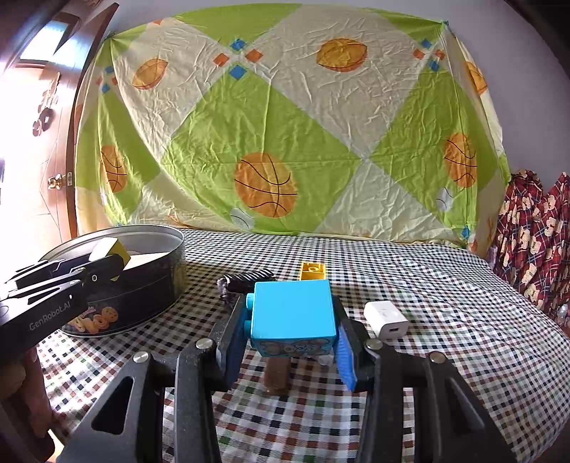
the blue block width estimate (cm)	3.8
the blue block depth (from camera) (cm)	9.9
